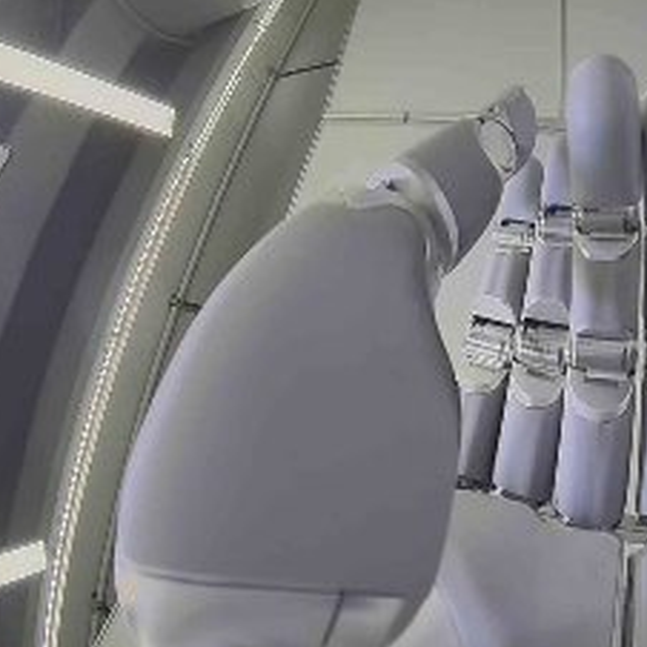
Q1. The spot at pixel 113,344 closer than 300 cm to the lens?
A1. yes

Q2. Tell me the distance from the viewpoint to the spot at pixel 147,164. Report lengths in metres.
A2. about 1.445 m

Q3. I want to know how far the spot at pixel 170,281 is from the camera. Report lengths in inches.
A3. about 63.3 in

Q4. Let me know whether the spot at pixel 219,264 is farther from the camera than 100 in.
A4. no

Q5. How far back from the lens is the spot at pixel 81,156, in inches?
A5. about 53.7 in

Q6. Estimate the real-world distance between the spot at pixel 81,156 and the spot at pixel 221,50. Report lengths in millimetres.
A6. about 726 mm

